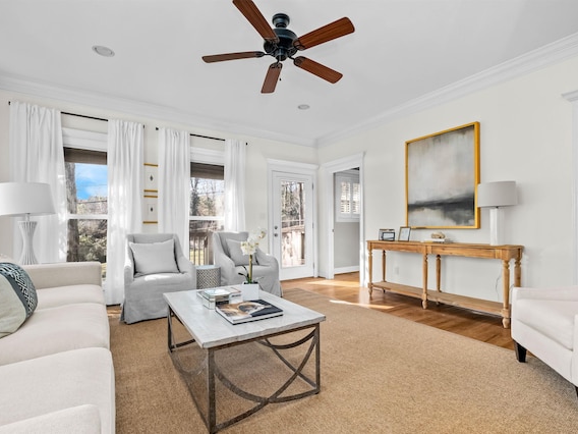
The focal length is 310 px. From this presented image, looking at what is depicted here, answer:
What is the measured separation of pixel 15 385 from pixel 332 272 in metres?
5.00

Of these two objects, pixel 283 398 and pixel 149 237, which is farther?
pixel 149 237

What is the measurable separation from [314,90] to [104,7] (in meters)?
2.19

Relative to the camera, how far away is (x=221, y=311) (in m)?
1.92

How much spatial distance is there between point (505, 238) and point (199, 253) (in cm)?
401

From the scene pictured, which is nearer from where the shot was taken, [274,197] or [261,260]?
[261,260]

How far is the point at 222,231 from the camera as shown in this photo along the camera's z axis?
4674 millimetres

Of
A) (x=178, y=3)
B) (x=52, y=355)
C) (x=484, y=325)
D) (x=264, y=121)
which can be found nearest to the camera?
(x=52, y=355)

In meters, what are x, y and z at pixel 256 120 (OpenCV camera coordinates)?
(-0.50, -1.53, 4.91)

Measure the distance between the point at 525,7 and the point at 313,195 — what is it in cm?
407

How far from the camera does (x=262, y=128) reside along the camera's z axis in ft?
17.4

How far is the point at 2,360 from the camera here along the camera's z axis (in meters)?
1.33

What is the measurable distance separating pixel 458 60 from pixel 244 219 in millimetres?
3534

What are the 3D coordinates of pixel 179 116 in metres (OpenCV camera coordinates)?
(-1.60, -1.47, 4.58)

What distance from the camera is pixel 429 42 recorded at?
2.72 metres

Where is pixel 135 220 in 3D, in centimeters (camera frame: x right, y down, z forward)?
(-202, 5, 416)

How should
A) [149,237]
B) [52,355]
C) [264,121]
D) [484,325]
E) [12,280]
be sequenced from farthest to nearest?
[264,121] > [149,237] > [484,325] > [12,280] > [52,355]

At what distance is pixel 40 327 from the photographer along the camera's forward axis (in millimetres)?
1606

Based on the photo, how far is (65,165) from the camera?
3.95 m

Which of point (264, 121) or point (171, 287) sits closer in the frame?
point (171, 287)

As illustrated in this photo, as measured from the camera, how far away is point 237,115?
4.70 meters

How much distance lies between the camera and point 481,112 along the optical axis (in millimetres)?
3379

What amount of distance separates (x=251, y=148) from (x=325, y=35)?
3.31 metres
